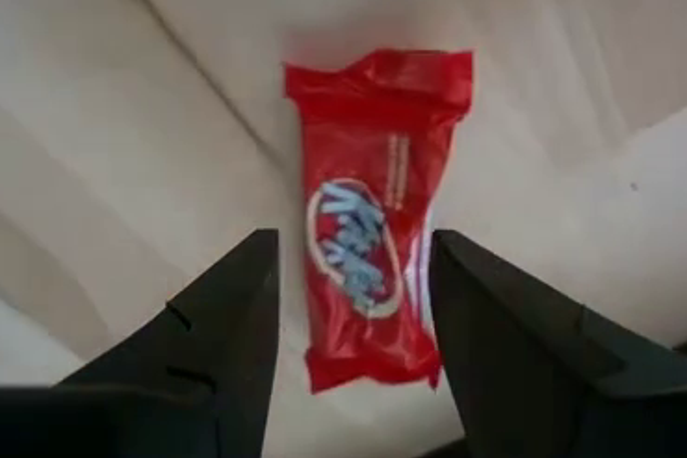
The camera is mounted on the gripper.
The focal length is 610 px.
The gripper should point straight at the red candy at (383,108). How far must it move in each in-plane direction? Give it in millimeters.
About 3 mm right and 23 mm up.
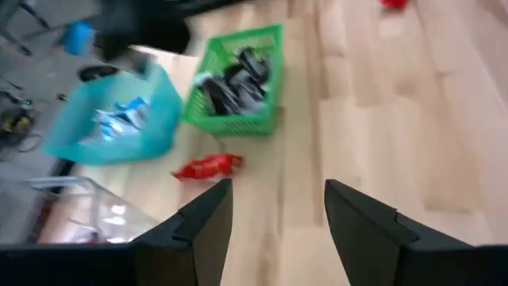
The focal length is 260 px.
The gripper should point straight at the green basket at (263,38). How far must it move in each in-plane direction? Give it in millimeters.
About 1 mm left and 73 mm up.
